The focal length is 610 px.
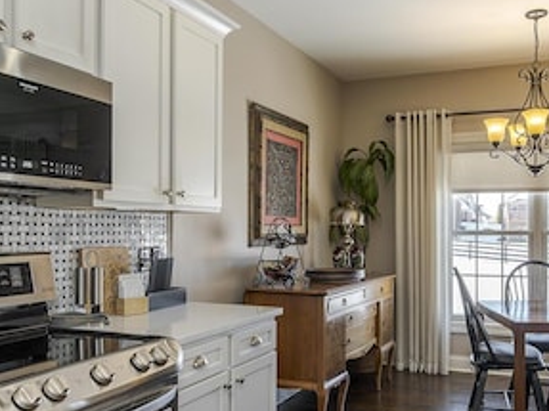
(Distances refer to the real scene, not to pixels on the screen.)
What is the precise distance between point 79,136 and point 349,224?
10.4 feet

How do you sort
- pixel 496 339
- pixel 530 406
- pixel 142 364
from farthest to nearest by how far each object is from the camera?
1. pixel 496 339
2. pixel 530 406
3. pixel 142 364

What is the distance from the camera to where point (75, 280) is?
2574 mm

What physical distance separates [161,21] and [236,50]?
1316mm

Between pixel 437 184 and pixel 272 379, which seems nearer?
pixel 272 379

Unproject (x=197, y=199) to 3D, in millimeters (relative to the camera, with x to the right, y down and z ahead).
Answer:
(-357, -21, 2917)

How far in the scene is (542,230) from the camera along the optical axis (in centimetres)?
516

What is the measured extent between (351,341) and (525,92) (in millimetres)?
2709

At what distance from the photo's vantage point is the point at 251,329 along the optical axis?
2.66m

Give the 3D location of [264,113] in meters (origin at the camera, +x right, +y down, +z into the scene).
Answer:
(-0.06, -0.62, 4.27)

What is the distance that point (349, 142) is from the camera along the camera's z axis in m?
5.80

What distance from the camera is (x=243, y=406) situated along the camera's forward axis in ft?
8.46

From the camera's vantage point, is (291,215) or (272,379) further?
(291,215)

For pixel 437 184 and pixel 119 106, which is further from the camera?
pixel 437 184

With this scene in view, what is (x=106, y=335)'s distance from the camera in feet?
6.84

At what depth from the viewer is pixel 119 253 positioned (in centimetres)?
282

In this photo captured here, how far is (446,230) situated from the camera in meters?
5.29

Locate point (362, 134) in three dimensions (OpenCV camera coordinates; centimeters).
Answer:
(84, -66, 575)

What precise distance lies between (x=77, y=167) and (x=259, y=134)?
7.09 feet

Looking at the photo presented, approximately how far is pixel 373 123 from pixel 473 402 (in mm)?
2818

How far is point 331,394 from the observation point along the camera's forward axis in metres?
4.40

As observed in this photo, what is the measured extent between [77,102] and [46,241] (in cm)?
64

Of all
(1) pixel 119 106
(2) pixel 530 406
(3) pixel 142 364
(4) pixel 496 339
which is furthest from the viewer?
(4) pixel 496 339
